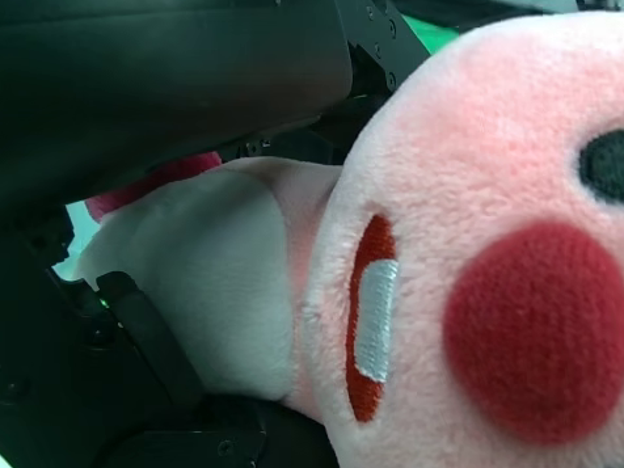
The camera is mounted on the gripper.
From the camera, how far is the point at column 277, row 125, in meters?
about 0.081 meters
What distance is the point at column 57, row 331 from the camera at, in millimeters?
about 76 millimeters
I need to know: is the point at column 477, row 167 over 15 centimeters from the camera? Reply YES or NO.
NO
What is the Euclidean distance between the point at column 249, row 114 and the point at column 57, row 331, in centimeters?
about 4.1 centimeters
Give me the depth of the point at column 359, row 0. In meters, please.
about 0.113 meters
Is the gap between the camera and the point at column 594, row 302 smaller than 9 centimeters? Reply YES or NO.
YES
